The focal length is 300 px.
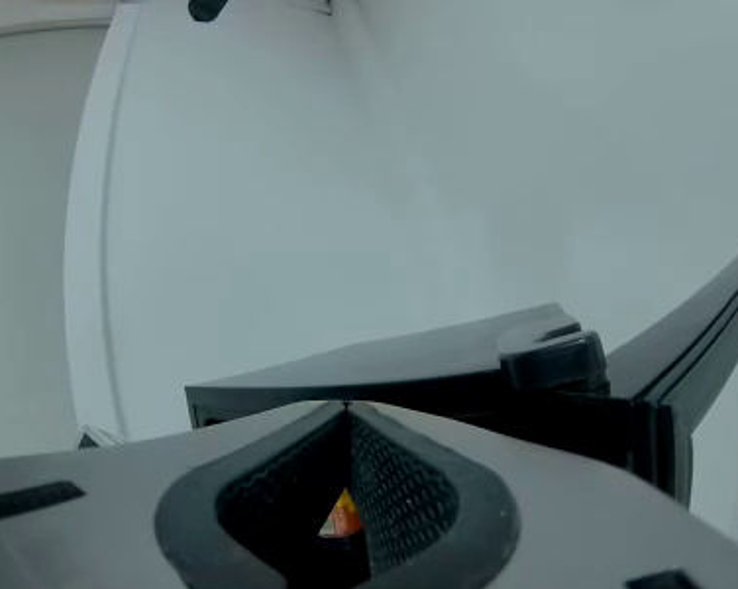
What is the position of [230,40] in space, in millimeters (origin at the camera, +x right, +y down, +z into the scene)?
(-563, -1047, 890)

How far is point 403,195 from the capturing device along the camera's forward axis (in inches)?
40.54

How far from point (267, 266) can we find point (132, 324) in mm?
378

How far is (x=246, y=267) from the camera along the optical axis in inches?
29.68

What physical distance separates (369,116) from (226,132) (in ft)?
1.97

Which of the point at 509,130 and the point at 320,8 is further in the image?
the point at 320,8

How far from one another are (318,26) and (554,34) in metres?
1.22

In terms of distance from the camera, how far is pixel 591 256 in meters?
0.62

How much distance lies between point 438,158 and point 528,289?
50.5 centimetres

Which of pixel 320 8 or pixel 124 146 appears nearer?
pixel 124 146

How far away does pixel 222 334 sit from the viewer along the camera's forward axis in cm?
68.8

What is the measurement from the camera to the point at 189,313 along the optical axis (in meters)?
0.66

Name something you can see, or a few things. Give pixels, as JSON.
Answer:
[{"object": "door", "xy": [737, 374]}]

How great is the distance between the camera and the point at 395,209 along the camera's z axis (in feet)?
3.47

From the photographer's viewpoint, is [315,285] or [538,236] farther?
[315,285]

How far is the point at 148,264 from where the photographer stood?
2.057 ft

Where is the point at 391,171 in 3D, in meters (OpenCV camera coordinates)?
(0.089, -0.459, 1.054)

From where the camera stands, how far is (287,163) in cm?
88.8
